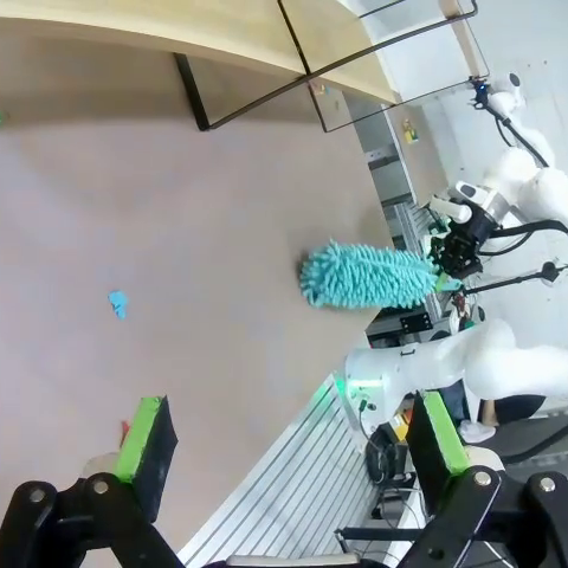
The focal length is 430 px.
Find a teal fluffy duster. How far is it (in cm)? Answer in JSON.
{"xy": [352, 277], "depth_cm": 67.1}
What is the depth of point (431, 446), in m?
0.114
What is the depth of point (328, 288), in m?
0.657
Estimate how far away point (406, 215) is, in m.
1.863
